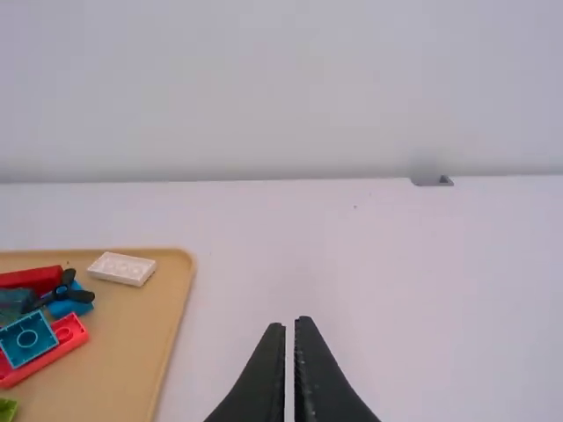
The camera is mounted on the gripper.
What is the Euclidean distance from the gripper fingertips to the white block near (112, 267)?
13.2 in

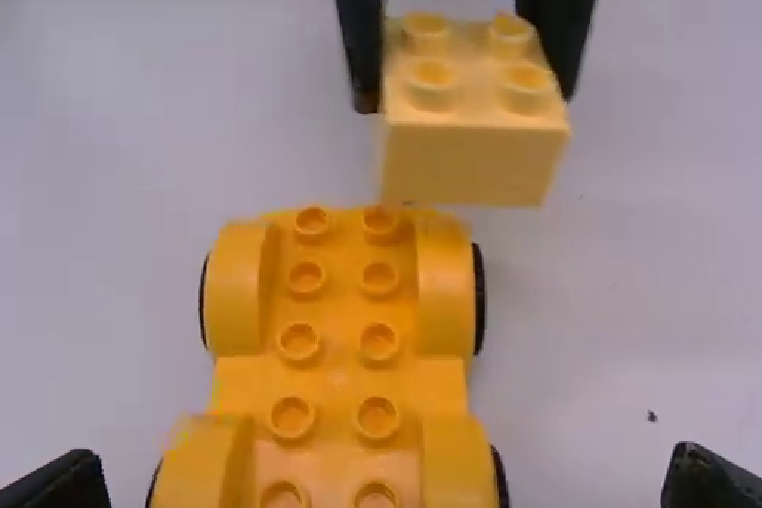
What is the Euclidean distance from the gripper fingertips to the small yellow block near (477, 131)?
2.3 in

